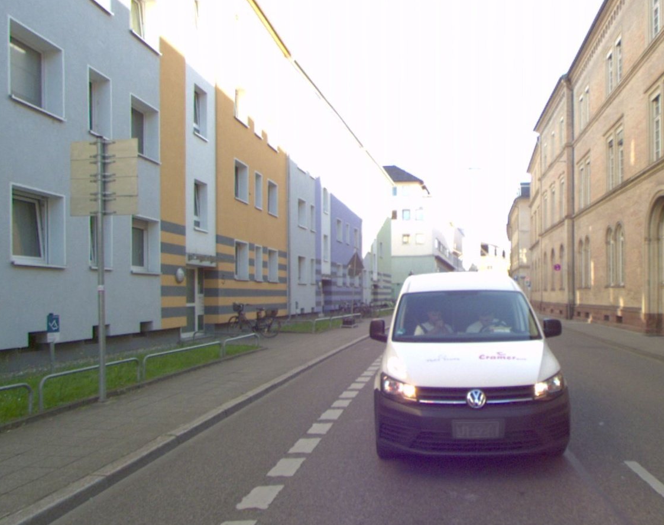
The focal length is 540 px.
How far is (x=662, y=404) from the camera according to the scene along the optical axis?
7.26m

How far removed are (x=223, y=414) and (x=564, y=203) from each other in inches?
1163

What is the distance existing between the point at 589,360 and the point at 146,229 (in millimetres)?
11504

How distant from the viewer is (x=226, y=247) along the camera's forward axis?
18419 mm

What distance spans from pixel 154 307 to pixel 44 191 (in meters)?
4.15

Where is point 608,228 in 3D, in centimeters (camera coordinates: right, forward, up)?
(1260, 2265, 158)

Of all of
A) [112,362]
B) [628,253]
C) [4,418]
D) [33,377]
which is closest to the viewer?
[4,418]

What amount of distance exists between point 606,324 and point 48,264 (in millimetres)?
20916

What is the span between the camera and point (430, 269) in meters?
65.0

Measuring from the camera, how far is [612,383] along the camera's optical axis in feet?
29.8

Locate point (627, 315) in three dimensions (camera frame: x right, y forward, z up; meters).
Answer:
(11.87, 19.63, -2.09)

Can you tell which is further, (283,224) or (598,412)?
(283,224)

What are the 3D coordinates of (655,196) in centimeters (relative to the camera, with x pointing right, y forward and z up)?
(1116, 1697, 228)

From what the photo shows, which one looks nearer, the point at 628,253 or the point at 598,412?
the point at 598,412

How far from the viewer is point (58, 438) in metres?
6.48

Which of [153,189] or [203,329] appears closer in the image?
[153,189]

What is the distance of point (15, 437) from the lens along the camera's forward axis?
6439mm

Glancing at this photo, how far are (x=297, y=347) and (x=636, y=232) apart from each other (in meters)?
13.5

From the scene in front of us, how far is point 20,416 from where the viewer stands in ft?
23.7

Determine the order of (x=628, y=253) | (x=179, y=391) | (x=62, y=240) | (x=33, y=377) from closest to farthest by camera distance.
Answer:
(x=179, y=391), (x=33, y=377), (x=62, y=240), (x=628, y=253)

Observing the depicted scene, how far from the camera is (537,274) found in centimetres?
4618

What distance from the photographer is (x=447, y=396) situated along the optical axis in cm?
418

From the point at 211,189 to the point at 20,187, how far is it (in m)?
7.52
